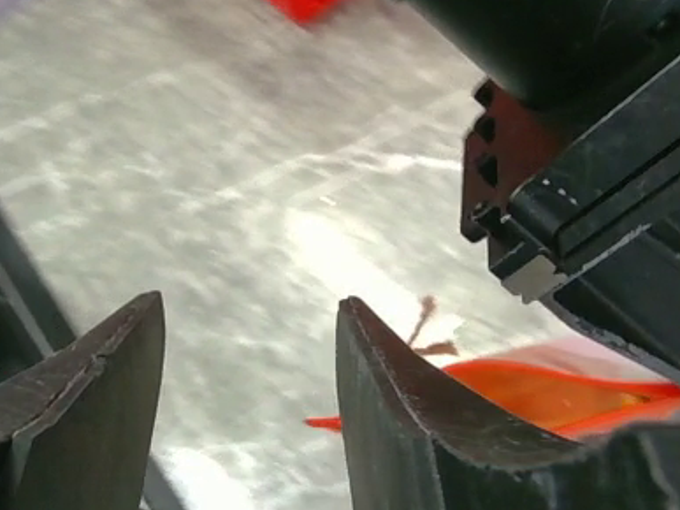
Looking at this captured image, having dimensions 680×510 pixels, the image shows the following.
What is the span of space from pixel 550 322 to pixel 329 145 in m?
0.202

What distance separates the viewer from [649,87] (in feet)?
0.352

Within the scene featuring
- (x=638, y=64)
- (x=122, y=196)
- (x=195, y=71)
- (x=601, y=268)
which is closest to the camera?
(x=638, y=64)

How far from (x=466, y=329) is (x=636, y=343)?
299 mm

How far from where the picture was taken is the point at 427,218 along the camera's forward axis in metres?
0.488

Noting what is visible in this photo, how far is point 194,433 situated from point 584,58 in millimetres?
396

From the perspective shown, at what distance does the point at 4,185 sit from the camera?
0.560 m

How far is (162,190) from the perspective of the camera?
532 mm

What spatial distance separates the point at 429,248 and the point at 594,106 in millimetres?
365

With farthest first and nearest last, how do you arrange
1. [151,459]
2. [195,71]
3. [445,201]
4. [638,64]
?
[195,71] > [445,201] > [151,459] > [638,64]

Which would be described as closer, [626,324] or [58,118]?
[626,324]

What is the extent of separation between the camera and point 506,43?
0.122 metres

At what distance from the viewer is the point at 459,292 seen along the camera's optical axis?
1.528ft

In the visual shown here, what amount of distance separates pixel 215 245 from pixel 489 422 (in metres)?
0.438

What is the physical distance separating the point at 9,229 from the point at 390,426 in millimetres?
537

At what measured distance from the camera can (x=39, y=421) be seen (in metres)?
0.079

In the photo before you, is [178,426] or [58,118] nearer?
[178,426]

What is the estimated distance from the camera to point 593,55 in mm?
117

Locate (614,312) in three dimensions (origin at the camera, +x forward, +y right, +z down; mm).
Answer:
(156, 59, 12)

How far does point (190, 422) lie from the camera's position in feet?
1.507

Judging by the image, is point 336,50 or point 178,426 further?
point 336,50

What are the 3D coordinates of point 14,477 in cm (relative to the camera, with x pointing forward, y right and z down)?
(6.6, -3.2, 2.2)

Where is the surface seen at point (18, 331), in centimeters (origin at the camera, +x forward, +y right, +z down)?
(49.9, -24.2, 5.8)
